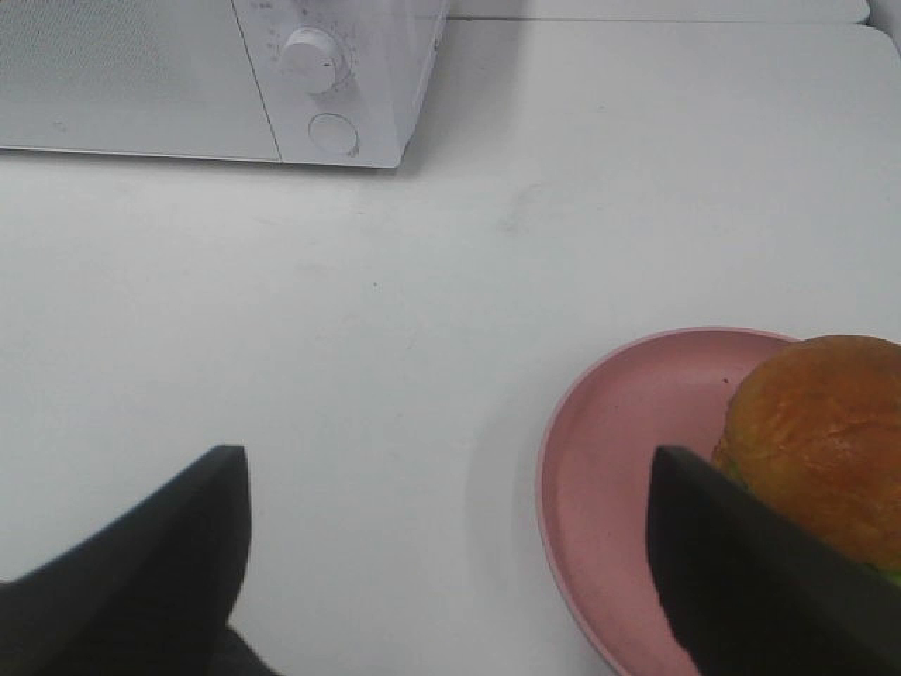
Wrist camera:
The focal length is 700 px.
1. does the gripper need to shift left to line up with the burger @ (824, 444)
No
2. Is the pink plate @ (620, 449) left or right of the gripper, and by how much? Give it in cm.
Right: 9 cm
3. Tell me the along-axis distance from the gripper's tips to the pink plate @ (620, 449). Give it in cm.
About 22 cm
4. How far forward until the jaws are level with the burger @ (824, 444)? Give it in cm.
About 14 cm
